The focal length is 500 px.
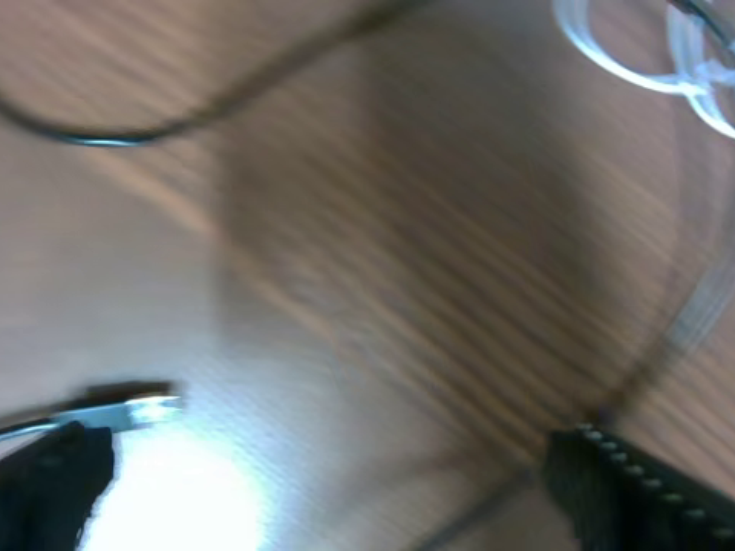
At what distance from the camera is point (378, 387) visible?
21.7 centimetres

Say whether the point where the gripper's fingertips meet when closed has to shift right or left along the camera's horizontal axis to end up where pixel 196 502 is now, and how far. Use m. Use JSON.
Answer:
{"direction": "left", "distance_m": 0.063}

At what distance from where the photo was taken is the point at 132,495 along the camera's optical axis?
19.5cm

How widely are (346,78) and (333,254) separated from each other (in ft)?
0.259

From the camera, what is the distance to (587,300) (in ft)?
0.780

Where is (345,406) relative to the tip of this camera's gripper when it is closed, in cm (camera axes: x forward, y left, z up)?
(11.8, 0.2, -2.2)

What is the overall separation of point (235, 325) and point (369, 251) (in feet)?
0.216

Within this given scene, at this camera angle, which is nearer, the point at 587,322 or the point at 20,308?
the point at 20,308

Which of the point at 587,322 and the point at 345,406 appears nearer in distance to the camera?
the point at 345,406

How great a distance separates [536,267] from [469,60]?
100 millimetres

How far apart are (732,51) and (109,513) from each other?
35.9 cm

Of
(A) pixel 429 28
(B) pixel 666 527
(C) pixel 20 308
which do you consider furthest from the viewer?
(A) pixel 429 28

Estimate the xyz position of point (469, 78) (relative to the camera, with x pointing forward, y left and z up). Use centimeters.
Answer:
(23.2, -4.6, 9.0)

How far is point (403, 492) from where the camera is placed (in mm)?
217

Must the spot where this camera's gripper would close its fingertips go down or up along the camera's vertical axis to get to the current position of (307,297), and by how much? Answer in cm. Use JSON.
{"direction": "up", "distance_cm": 2.4}

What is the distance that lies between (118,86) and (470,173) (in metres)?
0.157

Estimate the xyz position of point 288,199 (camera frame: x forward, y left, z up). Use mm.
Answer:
(213, 34, 33)

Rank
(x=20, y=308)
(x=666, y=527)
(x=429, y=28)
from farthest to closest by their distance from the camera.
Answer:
(x=429, y=28), (x=20, y=308), (x=666, y=527)

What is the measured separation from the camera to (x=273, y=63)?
0.704 feet

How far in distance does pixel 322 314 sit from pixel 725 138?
217 millimetres

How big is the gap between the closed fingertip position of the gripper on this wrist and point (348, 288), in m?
0.124

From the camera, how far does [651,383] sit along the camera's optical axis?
9.52 inches

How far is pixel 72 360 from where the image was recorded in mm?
193

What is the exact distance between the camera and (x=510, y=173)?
0.234 metres

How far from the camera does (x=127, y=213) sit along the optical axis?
200 mm

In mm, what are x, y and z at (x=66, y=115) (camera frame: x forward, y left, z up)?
(197, 125, 66)

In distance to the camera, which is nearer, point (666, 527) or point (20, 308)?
point (666, 527)
